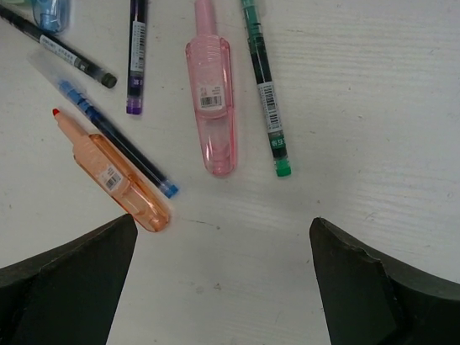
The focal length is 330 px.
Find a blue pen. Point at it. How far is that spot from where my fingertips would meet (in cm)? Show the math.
Where the fingertips would meet: pixel (221, 225), depth ≈ 14.9 cm
Blue pen: pixel (62, 82), depth ≈ 23.0 cm
Ahead = object depth − fingertip depth = 23.0 − 14.9 = 8.1 cm
Right of the fingertips ≈ -11.6 cm
Down from the fingertips ≈ -9.1 cm
Straight-line distance = √(ahead² + right² + down²) = √(8.1² + (-11.6)² + (-9.1)²) = 16.8 cm
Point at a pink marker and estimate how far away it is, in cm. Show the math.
Location: (208, 50)
Edges: (190, 80), (231, 77)
Apparent span = √((231 − 190)² + (80 − 77)²) = 41 px
Physical span ≈ 2.6 cm
Depth = focal length × physical span / apparent span = 330 × 2.6 / 41 = 20.9 cm
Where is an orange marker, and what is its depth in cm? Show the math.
Location: (94, 152)
Edges: (53, 113), (165, 225)
Apparent span = √((165 − 53)² + (225 − 113)²) = 158 px
Physical span ≈ 11.4 cm
Depth = focal length × physical span / apparent span = 330 × 11.4 / 158 = 23.8 cm
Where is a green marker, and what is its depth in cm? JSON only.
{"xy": [256, 45], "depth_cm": 19.3}
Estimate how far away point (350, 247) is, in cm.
10.4
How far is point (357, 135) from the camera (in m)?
0.200
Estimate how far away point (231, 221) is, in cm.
23.3
